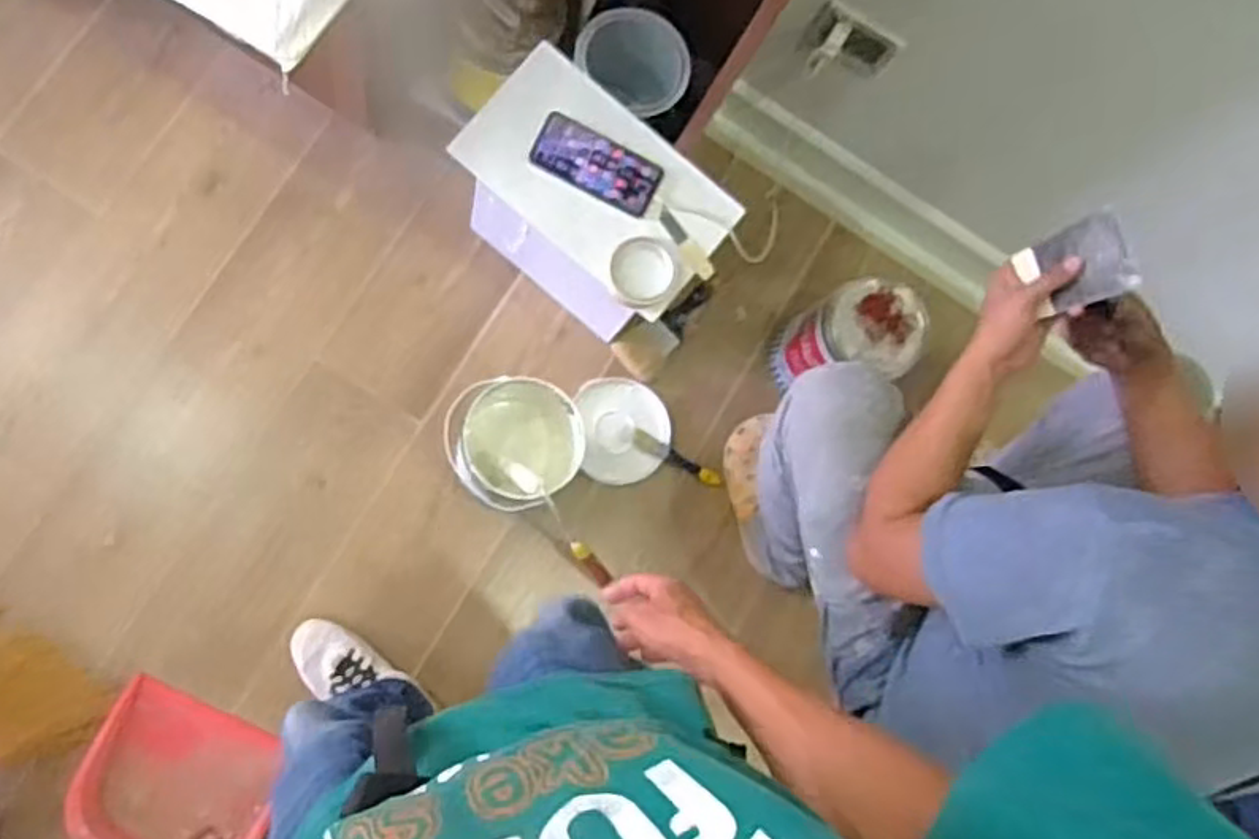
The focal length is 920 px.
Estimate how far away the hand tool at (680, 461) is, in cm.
144.9
